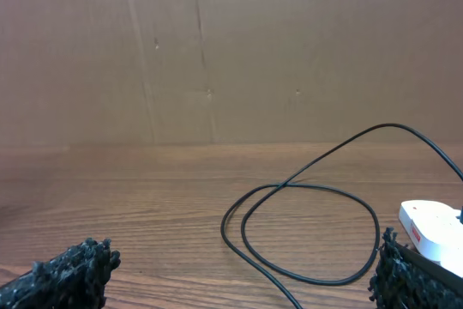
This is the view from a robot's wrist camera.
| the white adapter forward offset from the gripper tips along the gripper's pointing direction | 13.4 centimetres |
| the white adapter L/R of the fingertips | right |
